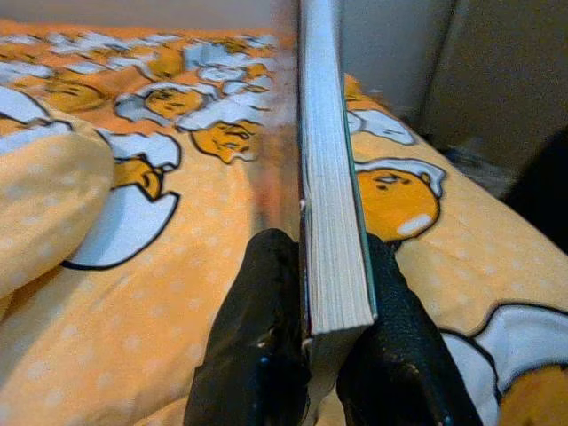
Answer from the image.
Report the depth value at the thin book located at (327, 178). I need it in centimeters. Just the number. 7.4
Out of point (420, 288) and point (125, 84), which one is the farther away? point (125, 84)
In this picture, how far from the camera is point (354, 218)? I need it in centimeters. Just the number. 6.9
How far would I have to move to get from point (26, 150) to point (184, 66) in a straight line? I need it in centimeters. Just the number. 56.7
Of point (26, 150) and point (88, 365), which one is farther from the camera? point (26, 150)
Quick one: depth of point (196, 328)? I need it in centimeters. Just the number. 26.8
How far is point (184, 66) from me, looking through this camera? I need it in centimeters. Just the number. 81.8
